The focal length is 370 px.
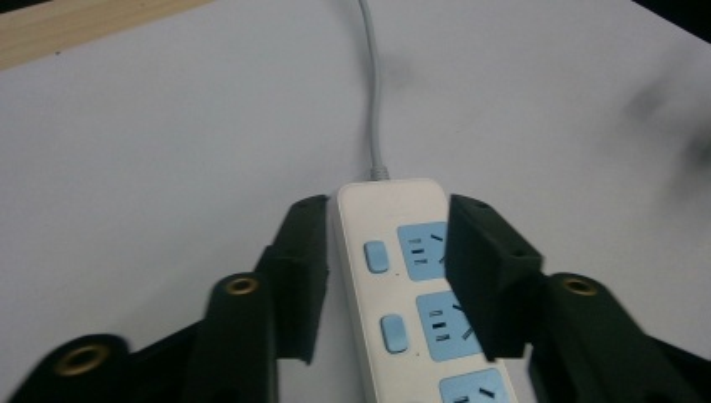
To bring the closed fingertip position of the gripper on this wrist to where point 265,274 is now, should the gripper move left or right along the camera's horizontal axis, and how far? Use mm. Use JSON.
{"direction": "left", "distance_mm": 28}

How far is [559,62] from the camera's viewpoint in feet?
1.23

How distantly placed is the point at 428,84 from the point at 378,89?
53 millimetres

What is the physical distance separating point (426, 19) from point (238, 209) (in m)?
0.28

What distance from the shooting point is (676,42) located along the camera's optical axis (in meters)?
0.43

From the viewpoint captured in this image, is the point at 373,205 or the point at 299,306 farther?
the point at 373,205

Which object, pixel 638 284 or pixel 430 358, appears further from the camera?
pixel 638 284

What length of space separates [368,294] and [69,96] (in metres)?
0.25

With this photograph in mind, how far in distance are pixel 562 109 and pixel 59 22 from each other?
0.44 m

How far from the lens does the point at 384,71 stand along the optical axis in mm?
323

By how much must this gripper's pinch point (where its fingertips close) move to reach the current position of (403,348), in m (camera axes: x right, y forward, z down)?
(0.014, 0.069, 0.066)

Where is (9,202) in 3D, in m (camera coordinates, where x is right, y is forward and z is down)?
(-0.205, 0.214, 0.000)

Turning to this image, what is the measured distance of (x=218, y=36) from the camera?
0.31 metres

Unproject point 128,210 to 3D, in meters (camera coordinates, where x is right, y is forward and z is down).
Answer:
(-0.140, 0.223, 0.005)

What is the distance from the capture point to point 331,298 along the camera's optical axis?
8.61 inches

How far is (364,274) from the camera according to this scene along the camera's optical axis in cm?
20.0

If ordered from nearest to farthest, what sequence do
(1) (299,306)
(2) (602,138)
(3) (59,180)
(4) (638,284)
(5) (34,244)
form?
(1) (299,306), (5) (34,244), (3) (59,180), (4) (638,284), (2) (602,138)

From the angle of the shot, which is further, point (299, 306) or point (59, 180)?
point (59, 180)

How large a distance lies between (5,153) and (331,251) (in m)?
0.21

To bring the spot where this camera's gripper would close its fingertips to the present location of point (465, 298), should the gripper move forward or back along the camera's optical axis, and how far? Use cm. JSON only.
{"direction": "back", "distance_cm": 2.2}

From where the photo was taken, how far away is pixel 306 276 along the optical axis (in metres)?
0.07

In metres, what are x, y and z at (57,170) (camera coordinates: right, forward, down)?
(-0.189, 0.228, -0.020)

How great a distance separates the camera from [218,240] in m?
0.22

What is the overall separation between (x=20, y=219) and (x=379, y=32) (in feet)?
1.01

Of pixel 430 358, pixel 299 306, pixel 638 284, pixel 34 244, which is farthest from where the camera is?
pixel 638 284

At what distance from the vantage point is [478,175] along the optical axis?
11.17 inches

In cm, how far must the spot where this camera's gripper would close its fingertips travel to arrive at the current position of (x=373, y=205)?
10.9
